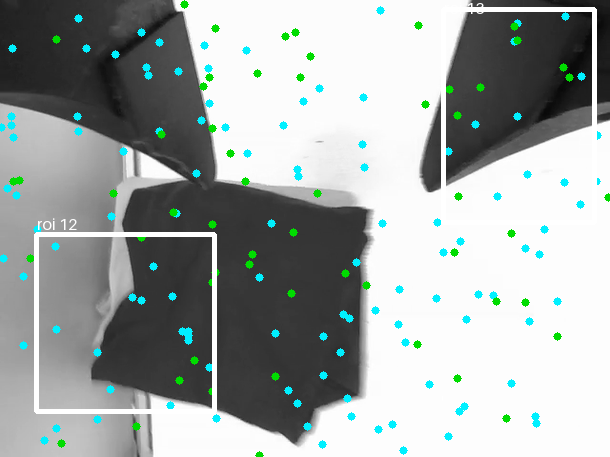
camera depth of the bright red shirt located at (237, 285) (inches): 14.0
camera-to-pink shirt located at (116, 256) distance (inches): 14.2
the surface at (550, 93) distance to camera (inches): 2.8
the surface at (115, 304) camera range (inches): 14.0
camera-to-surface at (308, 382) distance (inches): 13.6
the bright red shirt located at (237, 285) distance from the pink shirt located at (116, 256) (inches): 4.8
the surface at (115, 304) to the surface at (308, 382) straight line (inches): 7.8
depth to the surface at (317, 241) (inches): 13.7
